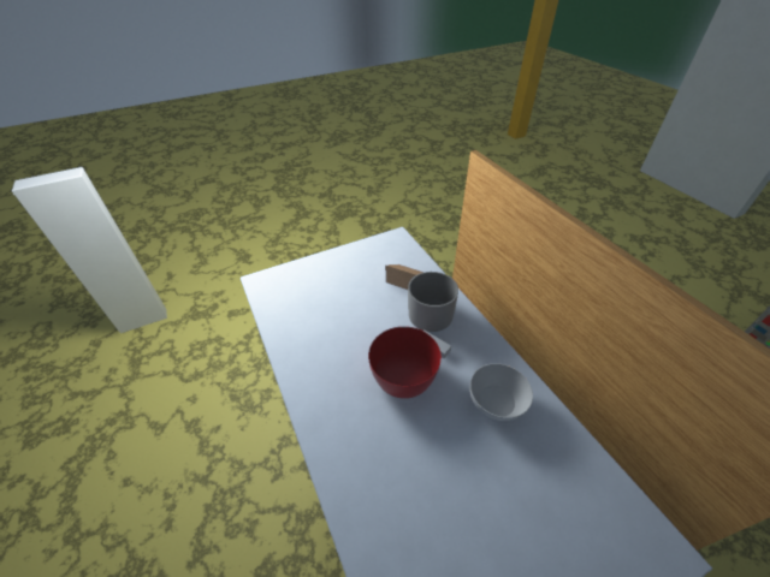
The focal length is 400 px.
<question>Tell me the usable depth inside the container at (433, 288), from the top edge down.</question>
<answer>3.6 inches</answer>
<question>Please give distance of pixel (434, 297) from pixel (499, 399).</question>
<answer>12.6 inches</answer>
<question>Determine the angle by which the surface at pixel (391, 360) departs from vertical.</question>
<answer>88°</answer>
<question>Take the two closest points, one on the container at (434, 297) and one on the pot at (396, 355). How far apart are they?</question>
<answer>2.1 inches</answer>
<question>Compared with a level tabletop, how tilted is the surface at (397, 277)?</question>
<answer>89°</answer>
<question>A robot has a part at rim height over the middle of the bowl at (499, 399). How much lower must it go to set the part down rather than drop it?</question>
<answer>1.8 inches</answer>
